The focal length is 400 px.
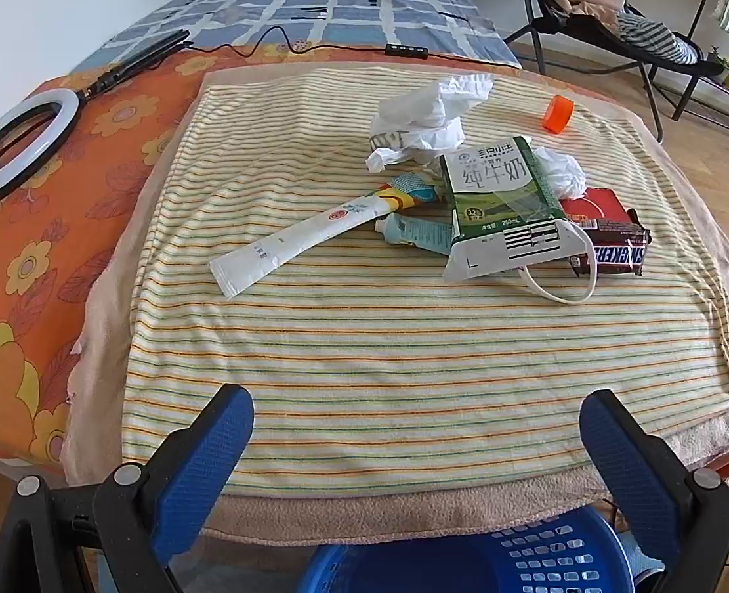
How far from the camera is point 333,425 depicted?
0.752 ft

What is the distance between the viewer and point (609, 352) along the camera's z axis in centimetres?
26.0

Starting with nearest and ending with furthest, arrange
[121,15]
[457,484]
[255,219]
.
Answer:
1. [457,484]
2. [255,219]
3. [121,15]

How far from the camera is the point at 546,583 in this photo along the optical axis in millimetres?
306

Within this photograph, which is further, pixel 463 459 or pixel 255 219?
pixel 255 219

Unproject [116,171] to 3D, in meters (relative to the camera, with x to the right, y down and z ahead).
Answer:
(-0.279, -0.131, 0.373)

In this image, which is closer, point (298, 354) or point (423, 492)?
point (423, 492)

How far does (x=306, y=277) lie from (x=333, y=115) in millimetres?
213

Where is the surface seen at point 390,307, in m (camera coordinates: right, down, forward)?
(0.017, 0.007, 0.273)

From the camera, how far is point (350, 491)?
0.667ft

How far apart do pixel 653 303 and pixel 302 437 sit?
11.82 inches

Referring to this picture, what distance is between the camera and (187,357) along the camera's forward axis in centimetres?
24.2

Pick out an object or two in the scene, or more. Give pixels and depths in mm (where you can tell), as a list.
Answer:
- ring light (14,151)
- striped towel (398,360): 254 mm
- white tube (306,240): 279 mm
- orange cap (558,113): 400 mm
- green milk carton (499,204): 271 mm

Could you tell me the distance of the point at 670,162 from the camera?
0.460 meters

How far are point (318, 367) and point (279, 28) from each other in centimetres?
75.6

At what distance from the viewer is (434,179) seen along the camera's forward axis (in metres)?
0.331

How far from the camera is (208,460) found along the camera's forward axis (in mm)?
87

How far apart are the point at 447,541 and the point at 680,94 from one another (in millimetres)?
2274
